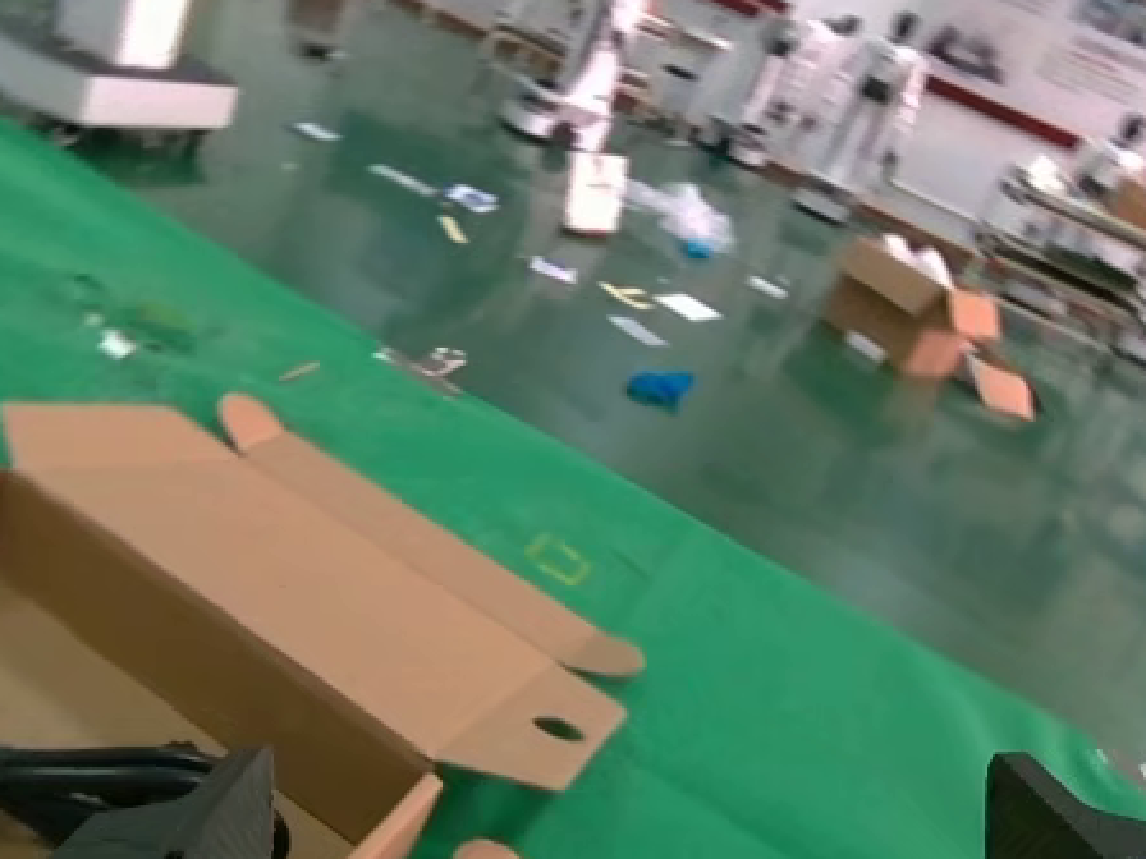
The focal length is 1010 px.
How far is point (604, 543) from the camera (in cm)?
68.9
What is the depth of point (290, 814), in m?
0.40
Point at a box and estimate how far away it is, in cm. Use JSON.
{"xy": [919, 320], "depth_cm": 405.0}
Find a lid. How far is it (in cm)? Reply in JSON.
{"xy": [369, 627], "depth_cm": 47.4}
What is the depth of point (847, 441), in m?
3.35
